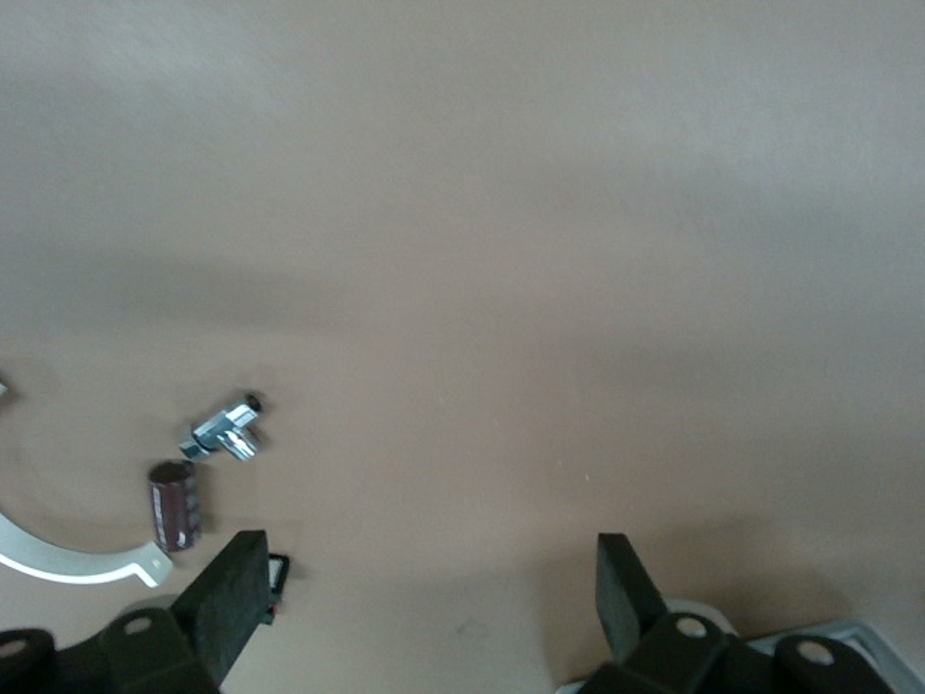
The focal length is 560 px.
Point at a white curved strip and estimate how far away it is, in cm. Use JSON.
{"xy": [58, 555], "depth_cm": 42.7}
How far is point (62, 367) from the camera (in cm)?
37.5
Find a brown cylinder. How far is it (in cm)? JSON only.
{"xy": [175, 503], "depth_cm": 39.0}
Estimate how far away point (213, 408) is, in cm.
39.1
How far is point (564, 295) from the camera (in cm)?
36.9
